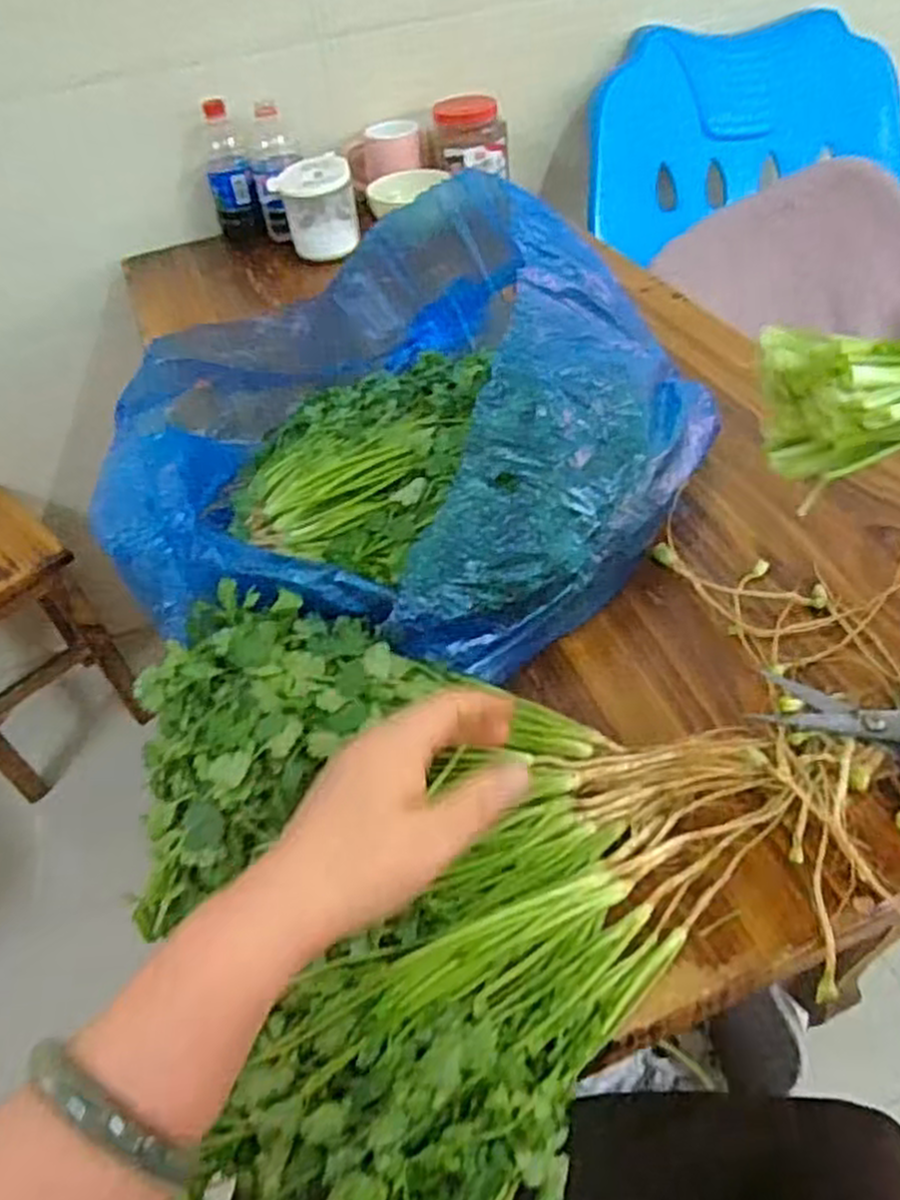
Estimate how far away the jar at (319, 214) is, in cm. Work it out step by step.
Opposite edges: (299, 160), (343, 259)
Real span: about 14.2 cm
Apparent span = sqrt((343 - 299)^2 + (259 - 160)^2) = 108 px
Focal length: about 800 px
Depth = focal length * real span / apparent span = 800 * 14.2 / 108 = 105.2 cm
